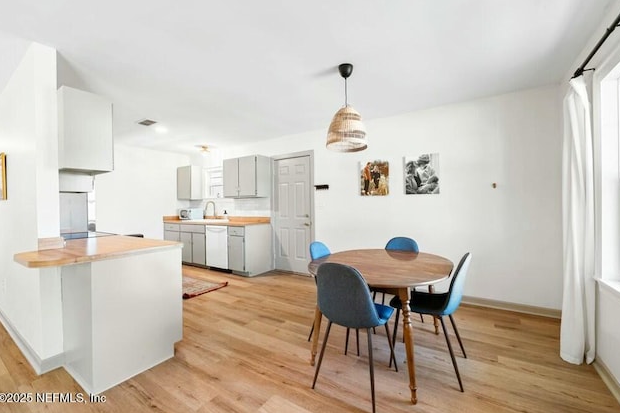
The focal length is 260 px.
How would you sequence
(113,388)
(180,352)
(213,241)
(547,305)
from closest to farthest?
(113,388) → (180,352) → (547,305) → (213,241)

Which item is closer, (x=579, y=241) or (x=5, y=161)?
(x=579, y=241)

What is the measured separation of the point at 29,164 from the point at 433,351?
353 centimetres

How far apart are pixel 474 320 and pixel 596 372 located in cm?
91

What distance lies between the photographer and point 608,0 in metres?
1.55

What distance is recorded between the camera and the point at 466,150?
3.10 metres

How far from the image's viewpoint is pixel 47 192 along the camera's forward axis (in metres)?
1.98

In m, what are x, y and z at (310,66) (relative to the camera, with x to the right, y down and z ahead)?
(0.01, -1.22, 2.28)

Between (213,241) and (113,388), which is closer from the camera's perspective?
(113,388)

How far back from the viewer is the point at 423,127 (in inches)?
132

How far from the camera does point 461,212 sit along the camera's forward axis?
3.13 metres

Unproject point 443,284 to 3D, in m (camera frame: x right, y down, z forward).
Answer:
(1.65, 0.96, 3.22)

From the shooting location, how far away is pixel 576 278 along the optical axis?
195cm

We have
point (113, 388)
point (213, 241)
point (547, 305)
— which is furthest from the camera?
point (213, 241)

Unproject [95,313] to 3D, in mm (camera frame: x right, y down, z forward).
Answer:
(-1377, 686, 1720)

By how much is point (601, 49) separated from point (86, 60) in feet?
12.7

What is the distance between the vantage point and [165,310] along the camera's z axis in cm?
209

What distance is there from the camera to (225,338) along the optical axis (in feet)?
7.93

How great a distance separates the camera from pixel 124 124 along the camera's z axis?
381cm

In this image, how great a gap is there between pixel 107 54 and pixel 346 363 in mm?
3053

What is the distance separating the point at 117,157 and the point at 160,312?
13.7 feet

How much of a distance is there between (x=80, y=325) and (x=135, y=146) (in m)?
4.33
